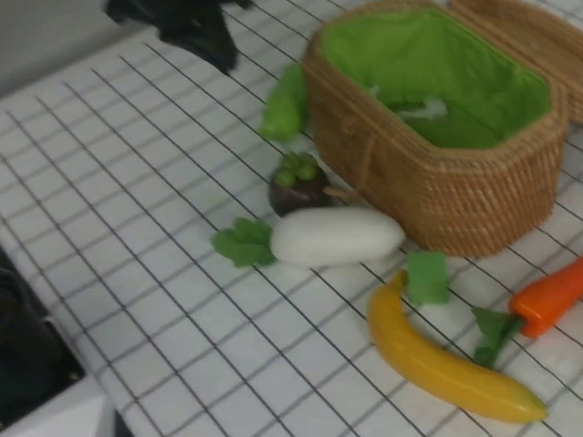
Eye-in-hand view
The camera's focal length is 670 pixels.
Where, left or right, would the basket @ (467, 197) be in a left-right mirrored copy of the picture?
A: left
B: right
A: left
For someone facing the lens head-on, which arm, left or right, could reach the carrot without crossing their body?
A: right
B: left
B: left
